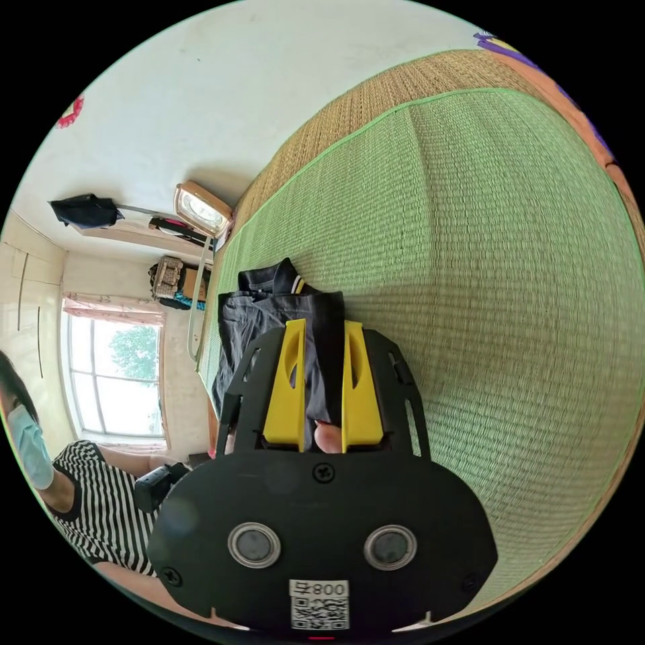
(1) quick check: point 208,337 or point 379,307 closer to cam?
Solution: point 379,307
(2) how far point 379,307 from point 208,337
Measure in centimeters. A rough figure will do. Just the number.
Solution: 109
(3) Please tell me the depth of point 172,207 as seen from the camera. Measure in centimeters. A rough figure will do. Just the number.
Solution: 95
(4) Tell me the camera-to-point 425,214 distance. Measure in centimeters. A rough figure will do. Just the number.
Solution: 15
